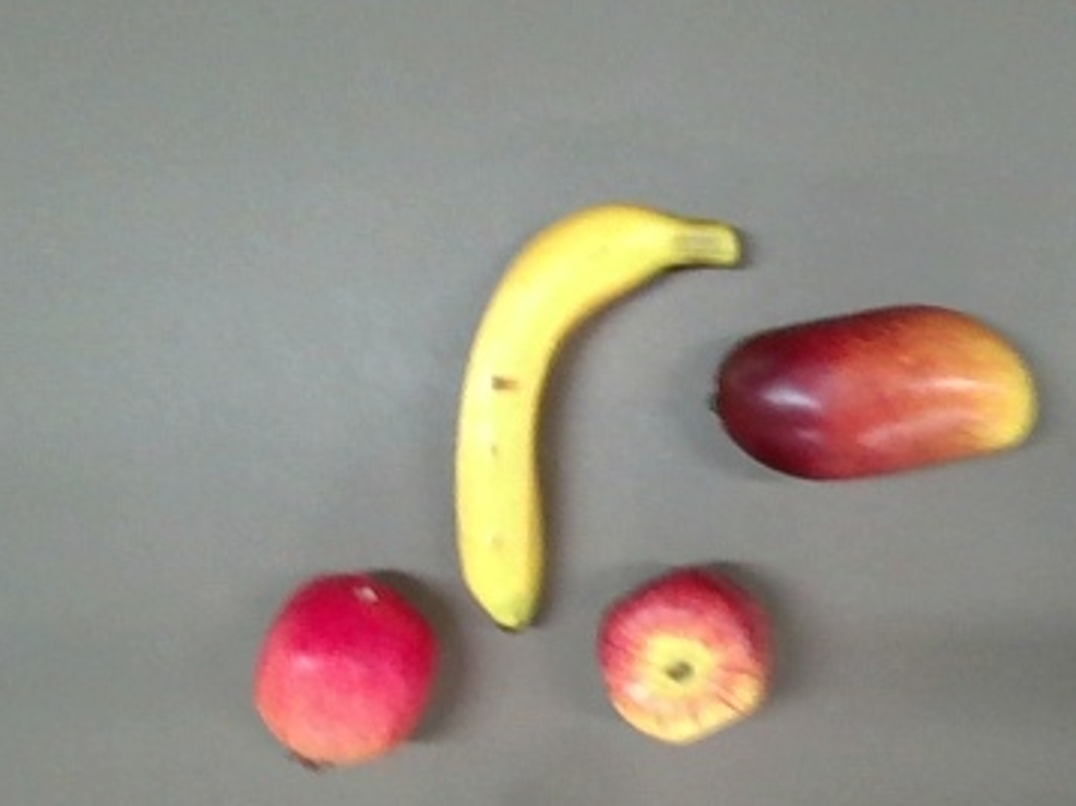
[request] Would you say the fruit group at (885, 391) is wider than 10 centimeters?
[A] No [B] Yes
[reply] [A]
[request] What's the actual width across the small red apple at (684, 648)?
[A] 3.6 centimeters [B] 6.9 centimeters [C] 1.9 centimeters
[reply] [B]
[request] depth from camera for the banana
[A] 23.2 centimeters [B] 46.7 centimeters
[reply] [B]
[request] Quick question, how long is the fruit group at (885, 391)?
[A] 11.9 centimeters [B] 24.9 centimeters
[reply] [A]
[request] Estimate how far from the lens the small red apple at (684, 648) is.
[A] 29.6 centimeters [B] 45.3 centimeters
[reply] [B]
